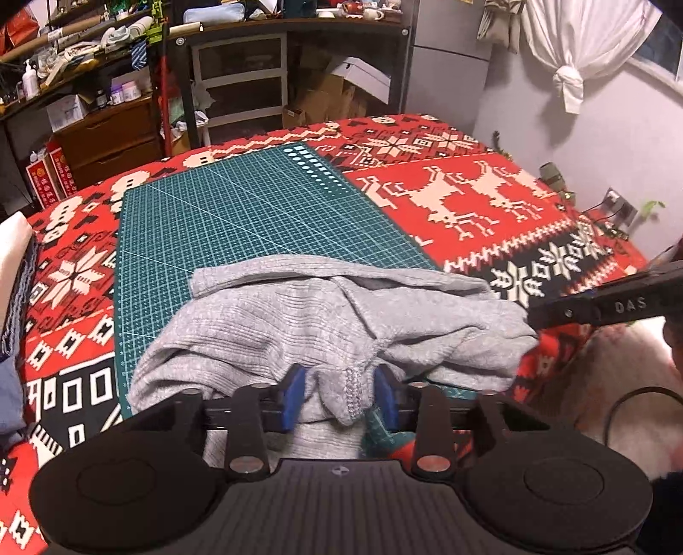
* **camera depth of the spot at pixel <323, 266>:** 21.1 cm
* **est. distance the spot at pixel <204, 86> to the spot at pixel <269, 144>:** 112.6 cm
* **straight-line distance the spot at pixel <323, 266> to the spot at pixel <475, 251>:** 19.3 cm
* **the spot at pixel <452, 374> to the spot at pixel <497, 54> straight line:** 184.6 cm
